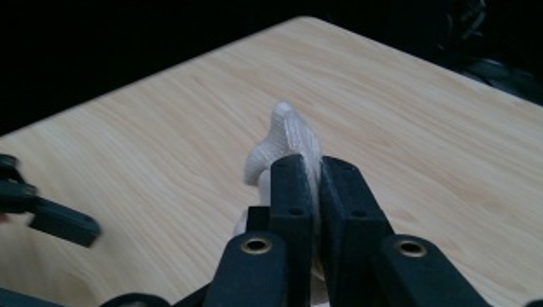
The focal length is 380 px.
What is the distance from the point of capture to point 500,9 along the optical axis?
5.309ft

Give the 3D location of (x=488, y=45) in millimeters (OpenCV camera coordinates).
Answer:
(974, -482, 1691)

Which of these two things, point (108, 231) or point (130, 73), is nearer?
point (108, 231)

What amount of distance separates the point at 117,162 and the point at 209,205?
0.355 feet

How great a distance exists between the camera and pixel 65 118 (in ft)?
1.343

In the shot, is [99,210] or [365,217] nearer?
[365,217]

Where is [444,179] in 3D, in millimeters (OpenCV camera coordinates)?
(151, 23, 324)

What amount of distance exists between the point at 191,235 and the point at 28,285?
0.115m

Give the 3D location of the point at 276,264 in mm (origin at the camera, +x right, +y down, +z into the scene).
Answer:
(1, 20, 66)

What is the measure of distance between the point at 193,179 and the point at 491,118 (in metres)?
0.308

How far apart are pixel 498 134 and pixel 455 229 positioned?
14.2 centimetres

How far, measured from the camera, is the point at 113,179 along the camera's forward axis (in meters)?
0.337

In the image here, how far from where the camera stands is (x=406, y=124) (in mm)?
384

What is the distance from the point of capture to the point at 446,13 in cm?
144.8

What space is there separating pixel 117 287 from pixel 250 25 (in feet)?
3.789

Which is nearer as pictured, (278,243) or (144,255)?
(278,243)

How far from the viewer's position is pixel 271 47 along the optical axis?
20.37 inches

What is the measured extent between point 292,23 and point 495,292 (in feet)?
1.480

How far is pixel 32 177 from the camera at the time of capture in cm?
34.2

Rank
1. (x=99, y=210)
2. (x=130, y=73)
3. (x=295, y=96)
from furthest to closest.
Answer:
(x=130, y=73), (x=295, y=96), (x=99, y=210)

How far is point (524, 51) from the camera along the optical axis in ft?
5.067

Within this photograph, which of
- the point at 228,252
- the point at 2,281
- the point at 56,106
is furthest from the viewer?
the point at 56,106

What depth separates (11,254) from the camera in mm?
280
